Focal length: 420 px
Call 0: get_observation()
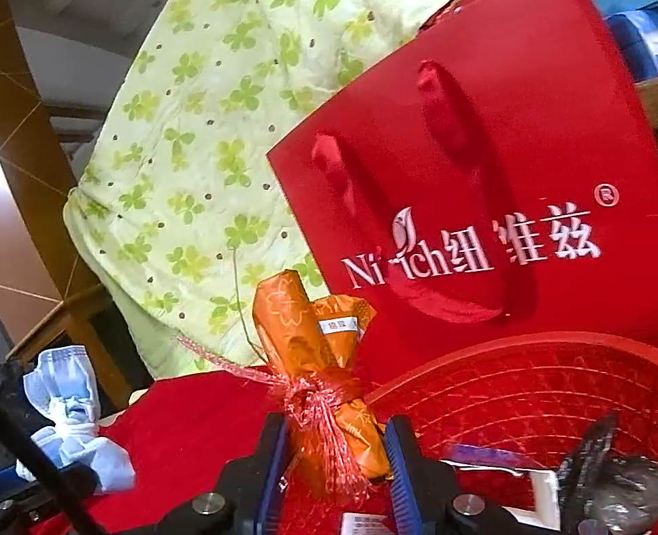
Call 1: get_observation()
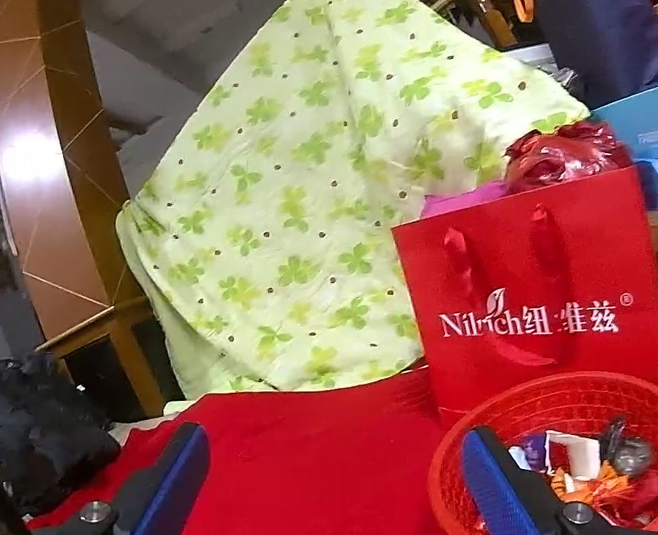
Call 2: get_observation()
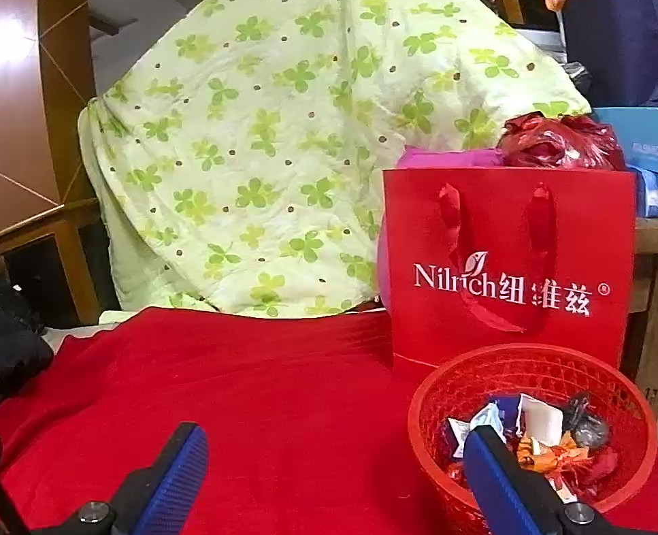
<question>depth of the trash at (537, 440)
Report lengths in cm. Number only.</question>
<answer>33.9</answer>
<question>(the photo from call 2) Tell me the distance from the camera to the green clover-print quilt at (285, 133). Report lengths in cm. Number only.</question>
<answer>122.1</answer>
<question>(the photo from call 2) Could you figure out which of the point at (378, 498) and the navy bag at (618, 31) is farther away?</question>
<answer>navy bag at (618, 31)</answer>
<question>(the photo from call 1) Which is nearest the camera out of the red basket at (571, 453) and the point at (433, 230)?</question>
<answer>red basket at (571, 453)</answer>
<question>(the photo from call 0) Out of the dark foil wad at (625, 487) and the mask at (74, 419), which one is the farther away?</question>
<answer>mask</answer>
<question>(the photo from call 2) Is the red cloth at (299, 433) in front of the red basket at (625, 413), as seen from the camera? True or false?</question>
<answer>False.</answer>
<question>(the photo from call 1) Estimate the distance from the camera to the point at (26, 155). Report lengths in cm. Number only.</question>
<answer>122.0</answer>
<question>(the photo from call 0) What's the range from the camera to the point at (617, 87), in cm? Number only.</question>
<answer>16.6</answer>
